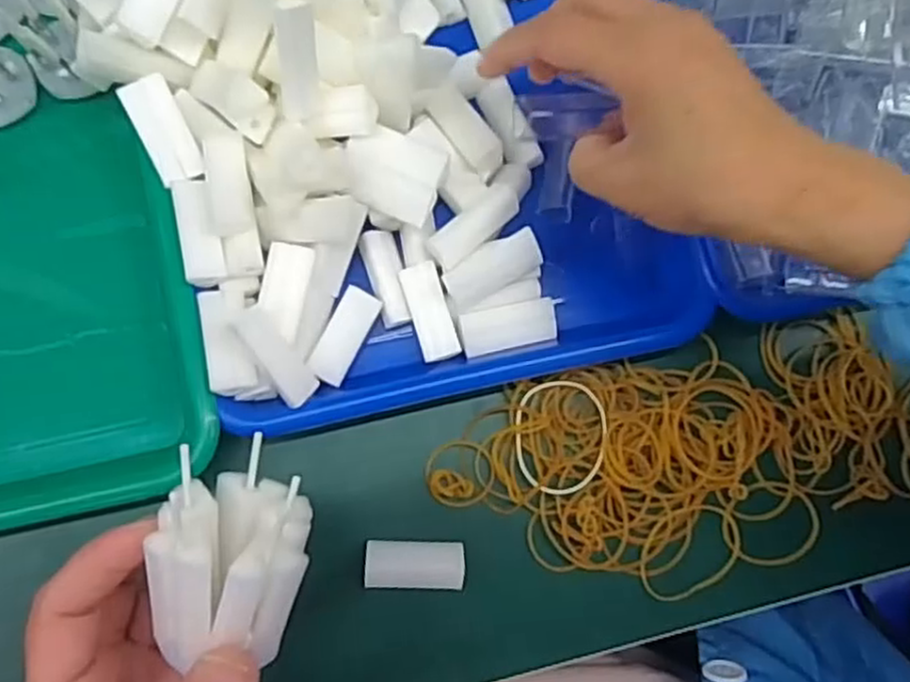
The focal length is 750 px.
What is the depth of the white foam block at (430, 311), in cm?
35.1
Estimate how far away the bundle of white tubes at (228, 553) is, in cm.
23.1
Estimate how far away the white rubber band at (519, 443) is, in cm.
35.6
